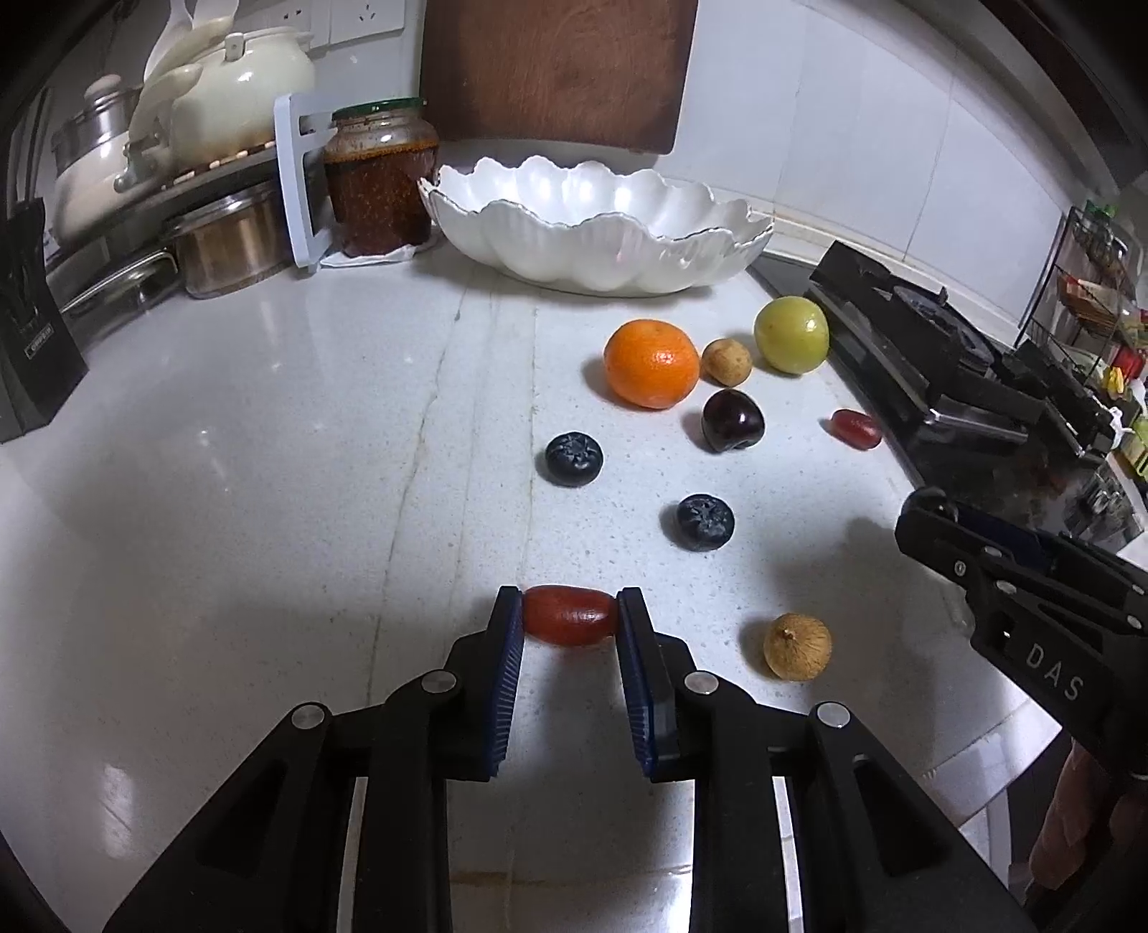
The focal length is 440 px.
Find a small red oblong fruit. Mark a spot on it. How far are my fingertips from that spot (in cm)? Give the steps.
Where the fingertips would meet: at (568, 602), depth ~ 13.1 cm
Small red oblong fruit: at (571, 625), depth ~ 11.8 cm
Forward = object depth - fingertip depth = 11.8 - 13.1 = -1.3 cm
Right of the fingertips ~ 0.1 cm
Down from the fingertips ~ 0.3 cm
Straight-line distance = sqrt(forward**2 + right**2 + down**2) = sqrt((-1.3)**2 + 0.1**2 + 0.3**2) = 1.3 cm
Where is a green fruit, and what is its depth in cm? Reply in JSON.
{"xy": [791, 336], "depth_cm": 22.0}
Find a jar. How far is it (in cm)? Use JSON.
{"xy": [381, 184], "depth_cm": 27.1}
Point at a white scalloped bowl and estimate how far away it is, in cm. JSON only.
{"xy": [603, 245], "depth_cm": 22.1}
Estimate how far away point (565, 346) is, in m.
0.239
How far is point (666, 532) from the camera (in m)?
0.161
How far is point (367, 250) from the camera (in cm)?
31.7
